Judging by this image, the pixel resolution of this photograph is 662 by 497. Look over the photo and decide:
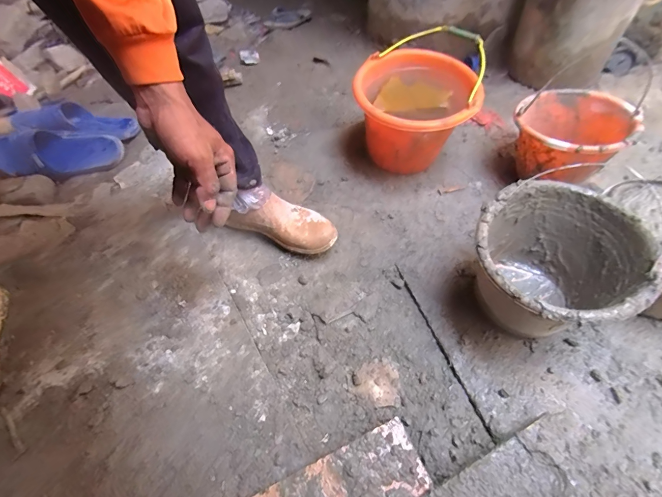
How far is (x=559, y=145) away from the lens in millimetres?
674

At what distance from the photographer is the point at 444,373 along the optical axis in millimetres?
552

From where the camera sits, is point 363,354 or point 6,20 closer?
point 363,354

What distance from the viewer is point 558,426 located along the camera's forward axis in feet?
1.478

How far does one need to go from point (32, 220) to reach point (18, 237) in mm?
49

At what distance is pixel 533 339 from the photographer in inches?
22.21

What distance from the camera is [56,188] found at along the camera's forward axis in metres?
0.812

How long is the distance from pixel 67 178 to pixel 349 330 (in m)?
0.786

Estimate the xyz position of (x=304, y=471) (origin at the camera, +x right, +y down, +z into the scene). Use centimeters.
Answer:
(-3.6, 29.9, 44.4)

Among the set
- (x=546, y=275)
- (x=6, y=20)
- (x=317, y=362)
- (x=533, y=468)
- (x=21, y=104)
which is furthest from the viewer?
(x=6, y=20)

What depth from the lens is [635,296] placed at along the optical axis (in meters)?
0.414

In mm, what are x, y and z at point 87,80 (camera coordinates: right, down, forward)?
(-815, -564, 1111)

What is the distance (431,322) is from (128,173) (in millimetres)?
799

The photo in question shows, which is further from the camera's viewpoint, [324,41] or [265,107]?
[324,41]

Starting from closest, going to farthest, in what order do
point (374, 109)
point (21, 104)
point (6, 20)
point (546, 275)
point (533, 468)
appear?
point (533, 468)
point (546, 275)
point (374, 109)
point (21, 104)
point (6, 20)

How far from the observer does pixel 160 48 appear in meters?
0.311

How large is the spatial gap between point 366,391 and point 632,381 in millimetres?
414

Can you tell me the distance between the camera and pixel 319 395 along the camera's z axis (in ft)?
1.755

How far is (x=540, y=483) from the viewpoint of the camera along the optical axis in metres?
0.415

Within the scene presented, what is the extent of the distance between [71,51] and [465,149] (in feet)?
4.247

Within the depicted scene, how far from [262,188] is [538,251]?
53.7 centimetres

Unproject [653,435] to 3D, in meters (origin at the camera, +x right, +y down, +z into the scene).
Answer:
(0.458, 0.265, 0.470)

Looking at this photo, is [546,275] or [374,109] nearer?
[546,275]
